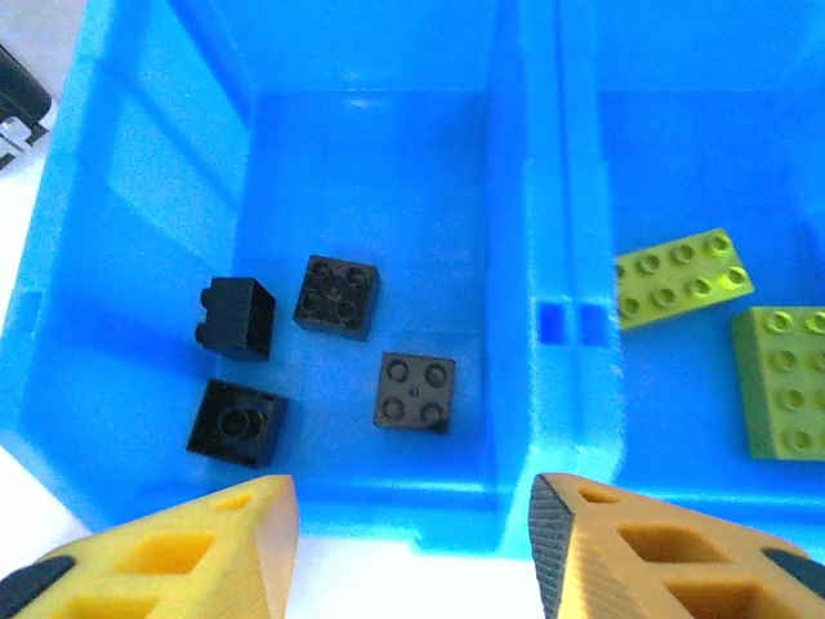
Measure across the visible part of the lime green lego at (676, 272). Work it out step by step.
Actual span ≈ 3.1 cm
Opposite edges: (668, 243), (688, 311)
Span in the image = √((688 − 668)² + (311 − 243)²) = 71 px
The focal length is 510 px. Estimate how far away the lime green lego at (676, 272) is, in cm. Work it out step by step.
Distance = focal length × actual span / span in the image = 510 × 3.1 / 71 = 22.3 cm
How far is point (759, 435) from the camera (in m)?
0.211
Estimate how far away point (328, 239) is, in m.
0.257
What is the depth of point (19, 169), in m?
0.279
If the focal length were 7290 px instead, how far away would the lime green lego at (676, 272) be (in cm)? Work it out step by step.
Distance = focal length × actual span / span in the image = 7290 × 3.1 / 71 = 318.3 cm
